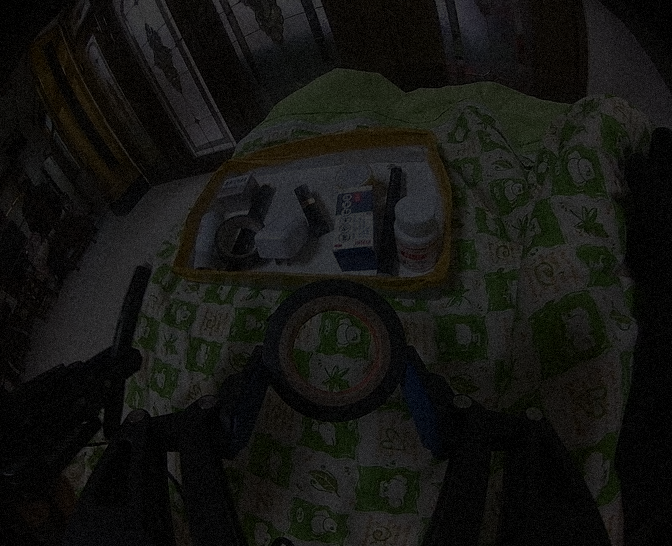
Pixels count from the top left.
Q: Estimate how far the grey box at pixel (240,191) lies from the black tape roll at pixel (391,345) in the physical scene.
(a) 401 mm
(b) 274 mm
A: (b)
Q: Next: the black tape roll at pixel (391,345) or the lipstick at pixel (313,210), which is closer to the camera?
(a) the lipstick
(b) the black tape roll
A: (b)
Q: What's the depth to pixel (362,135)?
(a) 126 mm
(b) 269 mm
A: (b)
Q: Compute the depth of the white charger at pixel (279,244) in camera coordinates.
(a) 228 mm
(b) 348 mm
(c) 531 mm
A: (a)
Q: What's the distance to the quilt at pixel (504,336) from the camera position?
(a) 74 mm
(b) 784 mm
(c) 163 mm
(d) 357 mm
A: (c)
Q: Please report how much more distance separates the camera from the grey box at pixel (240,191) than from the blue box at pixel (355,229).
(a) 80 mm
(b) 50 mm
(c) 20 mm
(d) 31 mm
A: (a)
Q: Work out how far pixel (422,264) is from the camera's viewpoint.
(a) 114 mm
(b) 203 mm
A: (b)
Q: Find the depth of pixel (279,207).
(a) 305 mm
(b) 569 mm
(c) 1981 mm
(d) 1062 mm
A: (a)
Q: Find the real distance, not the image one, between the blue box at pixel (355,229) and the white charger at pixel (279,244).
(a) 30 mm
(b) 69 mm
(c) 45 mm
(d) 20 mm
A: (b)
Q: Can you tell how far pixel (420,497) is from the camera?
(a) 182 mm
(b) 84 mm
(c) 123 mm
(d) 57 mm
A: (c)
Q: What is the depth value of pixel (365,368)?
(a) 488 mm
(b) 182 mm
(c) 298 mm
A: (b)
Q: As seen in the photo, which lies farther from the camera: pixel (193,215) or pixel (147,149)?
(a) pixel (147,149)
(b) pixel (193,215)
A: (a)
